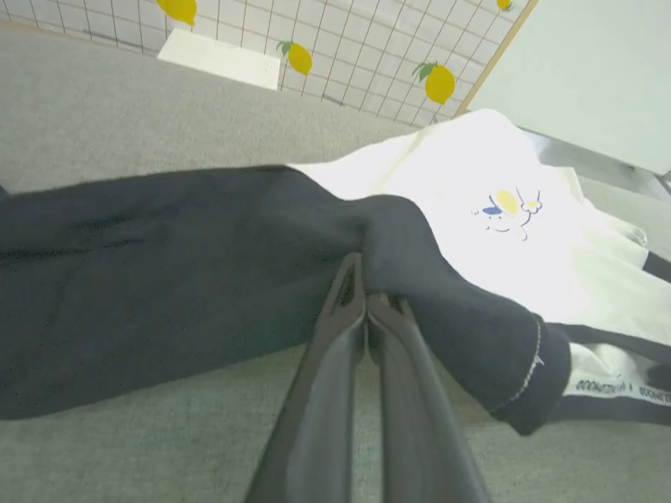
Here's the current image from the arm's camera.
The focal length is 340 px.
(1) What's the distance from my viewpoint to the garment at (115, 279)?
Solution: around 154 mm
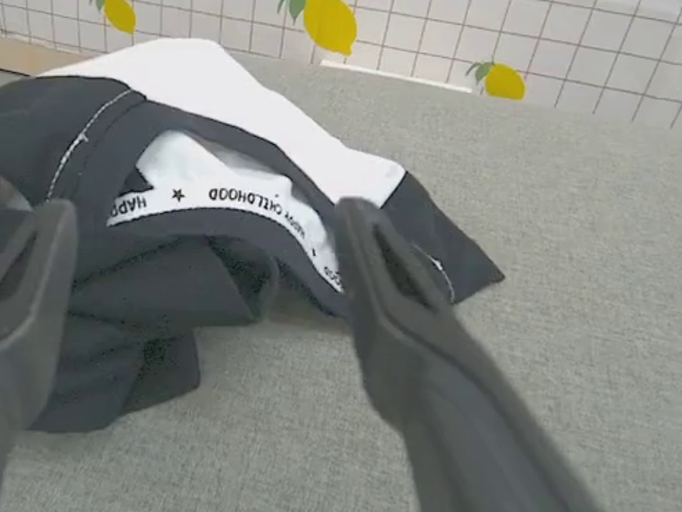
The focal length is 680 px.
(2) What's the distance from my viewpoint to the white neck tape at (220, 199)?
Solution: around 245 mm
